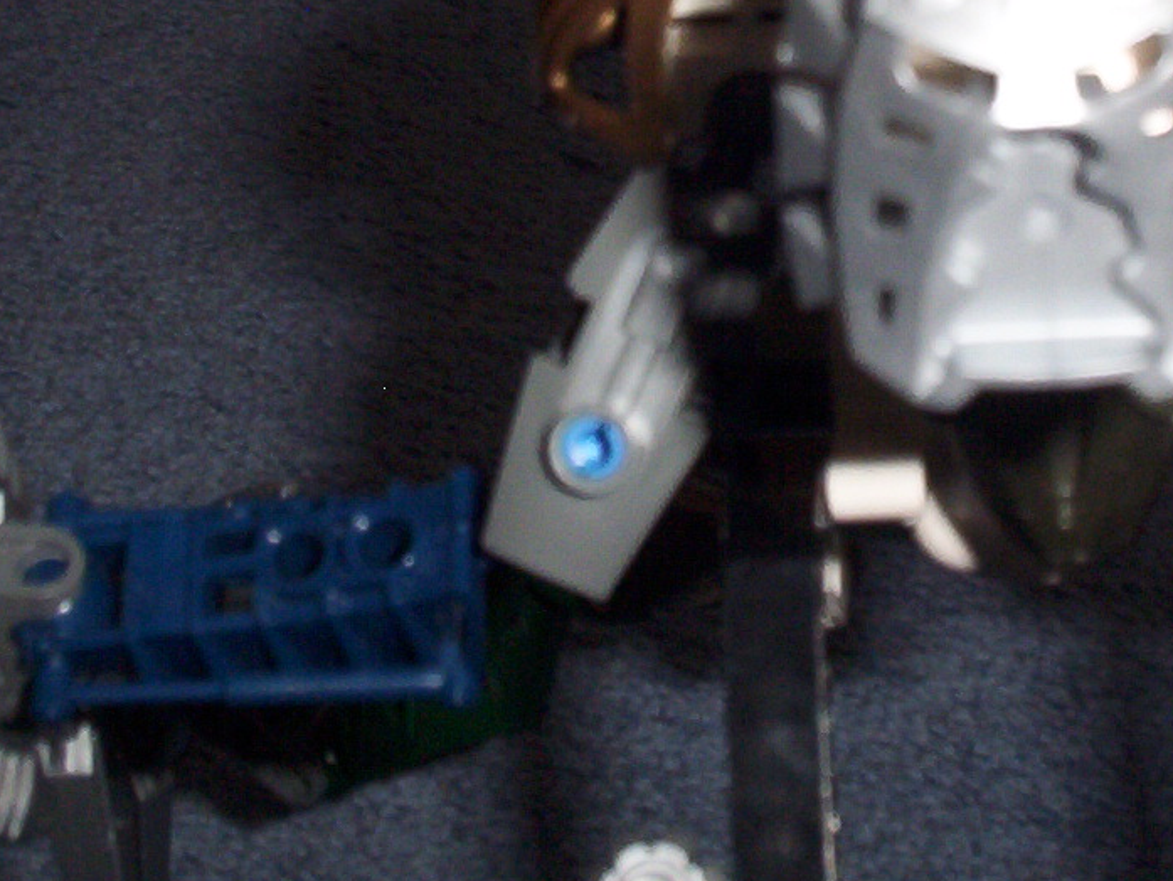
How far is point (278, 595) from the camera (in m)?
0.275
